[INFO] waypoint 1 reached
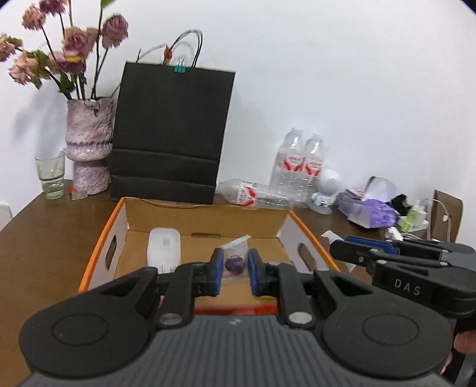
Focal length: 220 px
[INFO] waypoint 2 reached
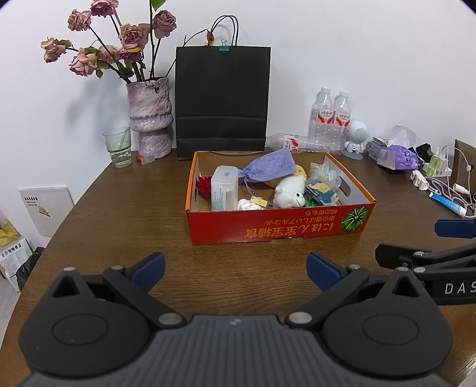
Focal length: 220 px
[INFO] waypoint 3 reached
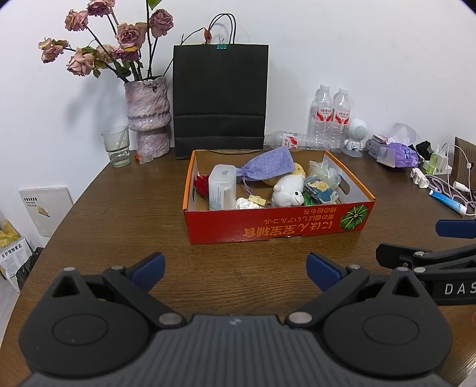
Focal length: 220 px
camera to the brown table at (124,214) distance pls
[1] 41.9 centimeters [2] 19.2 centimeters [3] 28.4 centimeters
1

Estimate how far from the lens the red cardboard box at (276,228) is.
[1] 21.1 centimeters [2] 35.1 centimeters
2

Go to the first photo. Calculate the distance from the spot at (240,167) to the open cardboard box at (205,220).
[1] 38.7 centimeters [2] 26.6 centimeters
2

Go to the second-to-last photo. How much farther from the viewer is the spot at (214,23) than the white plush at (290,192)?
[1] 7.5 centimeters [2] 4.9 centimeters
1

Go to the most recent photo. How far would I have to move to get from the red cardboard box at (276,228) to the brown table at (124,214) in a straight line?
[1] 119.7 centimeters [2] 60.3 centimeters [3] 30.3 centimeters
3

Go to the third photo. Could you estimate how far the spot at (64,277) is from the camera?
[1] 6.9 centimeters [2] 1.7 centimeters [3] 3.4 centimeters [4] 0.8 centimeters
1

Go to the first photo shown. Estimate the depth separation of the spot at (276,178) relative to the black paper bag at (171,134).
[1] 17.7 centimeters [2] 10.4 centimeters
1

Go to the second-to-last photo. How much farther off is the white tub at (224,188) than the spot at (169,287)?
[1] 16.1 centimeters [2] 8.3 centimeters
2

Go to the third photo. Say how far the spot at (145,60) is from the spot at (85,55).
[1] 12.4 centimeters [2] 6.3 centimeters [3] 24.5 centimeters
3

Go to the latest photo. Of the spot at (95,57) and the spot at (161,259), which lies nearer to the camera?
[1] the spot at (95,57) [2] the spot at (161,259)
2

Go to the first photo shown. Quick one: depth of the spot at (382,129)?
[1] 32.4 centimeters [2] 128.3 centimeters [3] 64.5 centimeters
3

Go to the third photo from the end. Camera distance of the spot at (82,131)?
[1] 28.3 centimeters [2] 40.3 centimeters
2

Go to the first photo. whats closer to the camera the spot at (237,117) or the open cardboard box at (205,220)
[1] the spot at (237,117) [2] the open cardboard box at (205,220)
2

